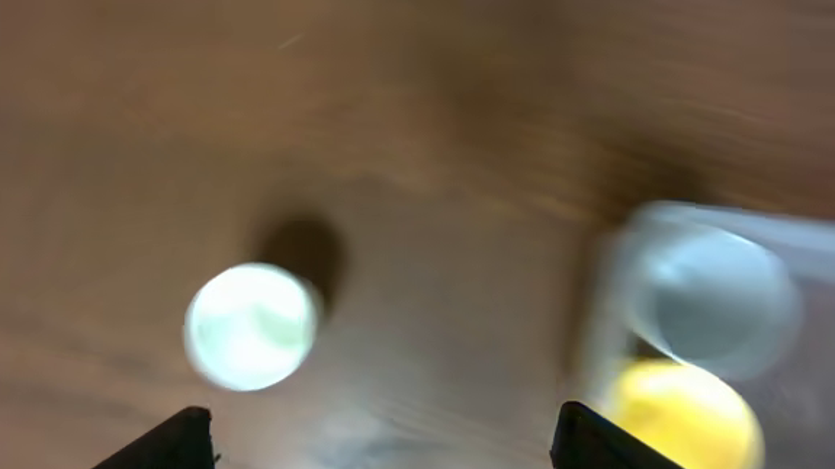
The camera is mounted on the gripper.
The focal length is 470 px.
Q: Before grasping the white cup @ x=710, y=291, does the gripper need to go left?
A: no
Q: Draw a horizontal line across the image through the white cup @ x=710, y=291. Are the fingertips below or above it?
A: below
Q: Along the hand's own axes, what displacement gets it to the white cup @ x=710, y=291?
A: right: 8.3 inches, down: 2.9 inches, forward: 7.3 inches
